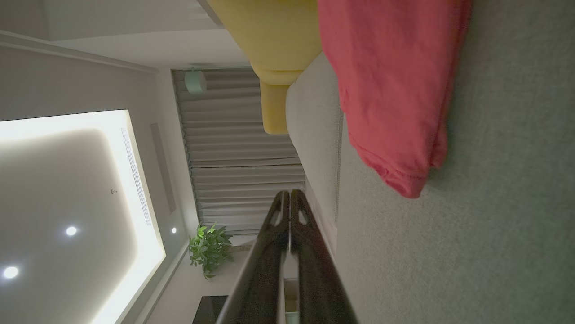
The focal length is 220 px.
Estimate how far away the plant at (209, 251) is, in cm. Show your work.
Actual size ≈ 73.1 cm
Edges: (209, 229), (211, 277)
Apparent size = √((211 − 209)² + (277 − 229)²) = 48 px
Depth = focal length × actual size / apparent size = 220 × 73.1 / 48 = 335.0 cm
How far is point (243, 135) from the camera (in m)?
3.735
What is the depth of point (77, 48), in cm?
181.5
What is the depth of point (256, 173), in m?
3.956
